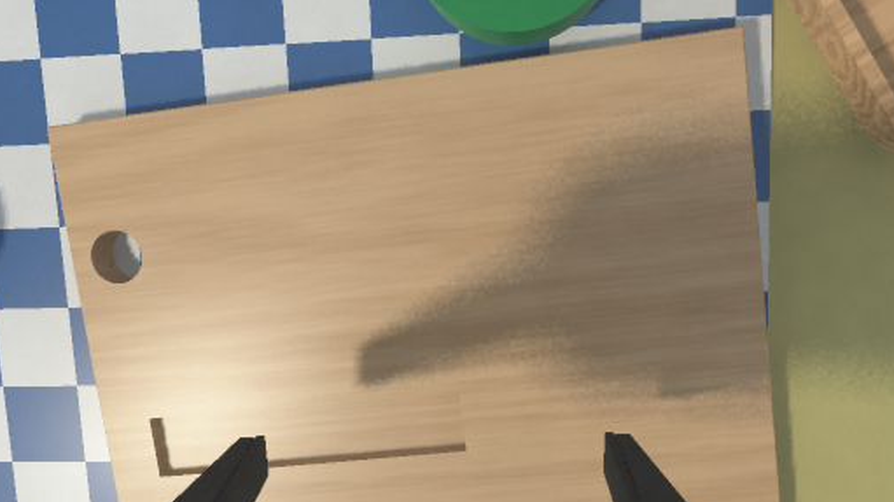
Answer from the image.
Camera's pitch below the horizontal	81 degrees
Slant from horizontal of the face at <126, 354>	0 degrees
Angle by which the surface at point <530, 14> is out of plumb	90 degrees
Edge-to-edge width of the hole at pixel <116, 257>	15 millimeters
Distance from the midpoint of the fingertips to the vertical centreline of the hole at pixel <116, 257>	103 millimeters
